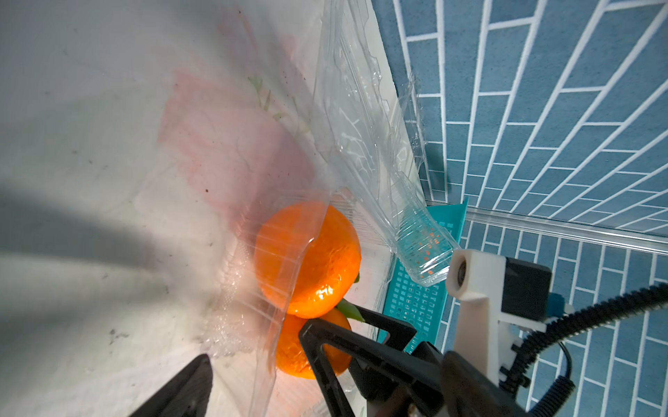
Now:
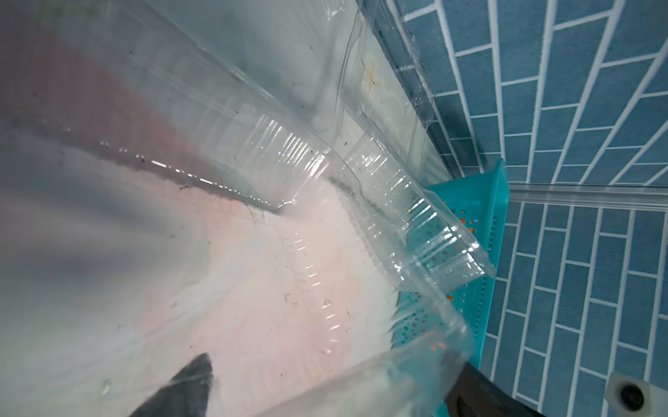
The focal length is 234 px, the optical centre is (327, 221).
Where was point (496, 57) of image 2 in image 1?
[471, 127]
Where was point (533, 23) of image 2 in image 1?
[495, 116]
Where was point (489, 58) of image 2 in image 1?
[466, 127]
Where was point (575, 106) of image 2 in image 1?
[513, 163]
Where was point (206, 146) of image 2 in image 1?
[329, 189]
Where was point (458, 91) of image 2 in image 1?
[442, 141]
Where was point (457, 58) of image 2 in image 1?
[446, 123]
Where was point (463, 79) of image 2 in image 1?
[447, 135]
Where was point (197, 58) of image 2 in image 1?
[333, 141]
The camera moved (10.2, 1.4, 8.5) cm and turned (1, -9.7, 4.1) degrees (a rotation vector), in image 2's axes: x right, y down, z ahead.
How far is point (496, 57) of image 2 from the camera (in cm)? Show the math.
Same point in image 1: (471, 127)
Lens distortion: small, but non-square pixels can throw off triangulation
Depth by eye ≈ 26.3 cm
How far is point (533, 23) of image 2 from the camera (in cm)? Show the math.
Same point in image 1: (495, 116)
Lens distortion: small, but non-square pixels can throw off triangulation
Depth by eye ≈ 22.2 cm
